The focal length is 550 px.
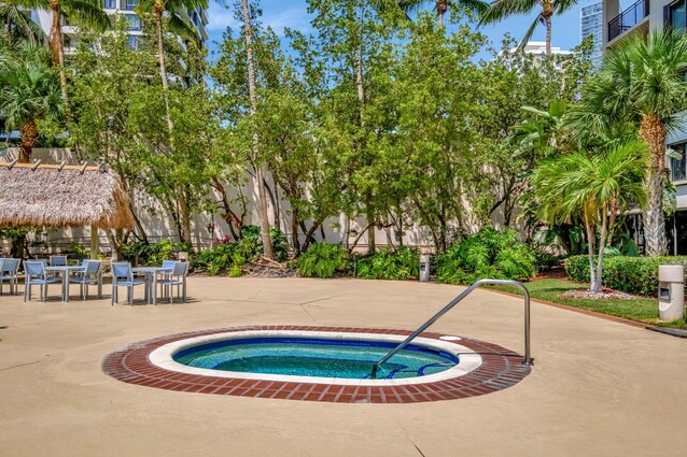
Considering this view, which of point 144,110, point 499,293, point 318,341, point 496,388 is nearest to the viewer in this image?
point 496,388

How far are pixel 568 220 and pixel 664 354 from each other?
8.36 meters

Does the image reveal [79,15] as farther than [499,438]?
Yes

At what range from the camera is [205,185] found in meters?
23.9

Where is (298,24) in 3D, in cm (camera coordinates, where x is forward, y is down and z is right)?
(2127, -794, -173)

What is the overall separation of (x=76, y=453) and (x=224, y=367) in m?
3.24

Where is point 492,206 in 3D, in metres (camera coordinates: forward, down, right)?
(22.89, -0.90, 6.23)

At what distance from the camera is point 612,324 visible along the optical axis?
29.7ft

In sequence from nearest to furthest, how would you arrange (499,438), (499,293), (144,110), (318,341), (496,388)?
1. (499,438)
2. (496,388)
3. (318,341)
4. (499,293)
5. (144,110)

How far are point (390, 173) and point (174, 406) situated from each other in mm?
14515

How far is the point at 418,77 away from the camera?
718 inches

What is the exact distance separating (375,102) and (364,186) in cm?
333

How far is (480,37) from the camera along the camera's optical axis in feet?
62.4

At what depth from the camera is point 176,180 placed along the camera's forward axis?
2036 cm

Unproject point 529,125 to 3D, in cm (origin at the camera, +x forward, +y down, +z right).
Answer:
(1808, -341, 613)

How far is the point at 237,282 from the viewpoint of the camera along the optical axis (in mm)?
17609

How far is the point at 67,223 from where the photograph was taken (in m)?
16.6

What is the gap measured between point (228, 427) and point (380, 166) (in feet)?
45.9

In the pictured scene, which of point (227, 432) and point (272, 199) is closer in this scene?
point (227, 432)

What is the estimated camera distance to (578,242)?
19219mm

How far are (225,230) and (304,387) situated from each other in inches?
785

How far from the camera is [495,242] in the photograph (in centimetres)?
1812

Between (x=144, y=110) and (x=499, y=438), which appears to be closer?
(x=499, y=438)
